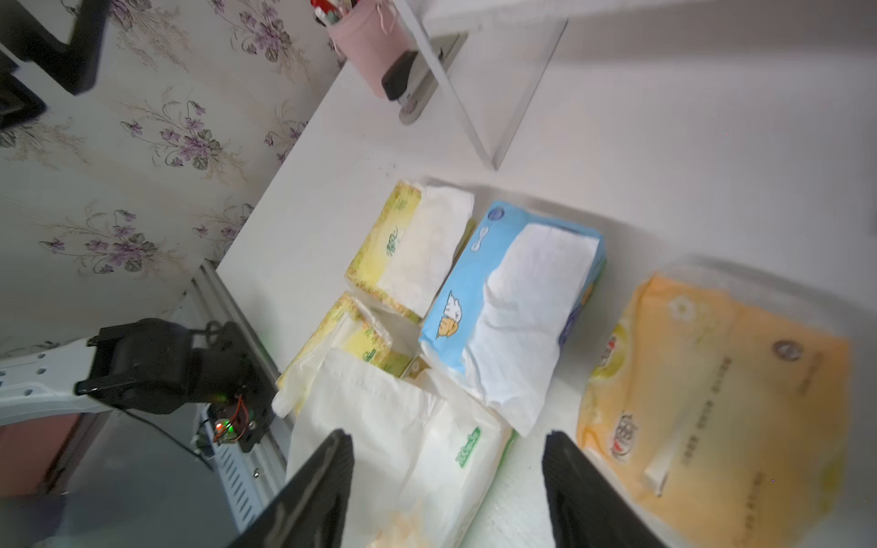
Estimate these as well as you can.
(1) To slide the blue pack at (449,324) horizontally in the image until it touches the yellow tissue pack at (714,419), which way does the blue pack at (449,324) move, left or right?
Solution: right
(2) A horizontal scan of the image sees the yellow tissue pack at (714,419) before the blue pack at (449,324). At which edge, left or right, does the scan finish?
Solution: left
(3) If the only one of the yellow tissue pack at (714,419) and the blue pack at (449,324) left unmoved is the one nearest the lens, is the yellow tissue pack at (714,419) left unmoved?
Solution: yes
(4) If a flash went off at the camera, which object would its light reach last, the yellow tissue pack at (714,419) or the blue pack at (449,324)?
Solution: the blue pack
